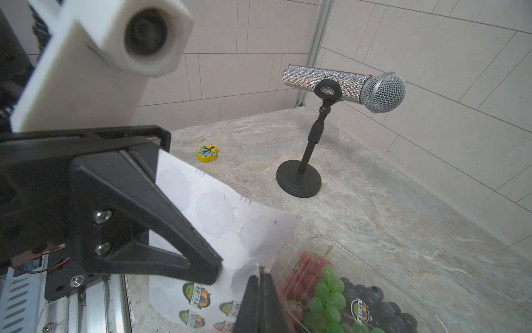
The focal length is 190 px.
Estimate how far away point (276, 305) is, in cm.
6.8
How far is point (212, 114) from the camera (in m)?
0.657
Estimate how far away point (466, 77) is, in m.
0.417
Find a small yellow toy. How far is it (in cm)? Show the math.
Pixel: (207, 153)
Edge pixels: (196, 154), (217, 153)
Apparent size = √((217 - 196)² + (154 - 153)²) = 21 px
Physical size ≈ 5.1 cm
Distance from the camera = focal length · physical size / apparent size = 190 · 5.1 / 21 = 46.1 cm
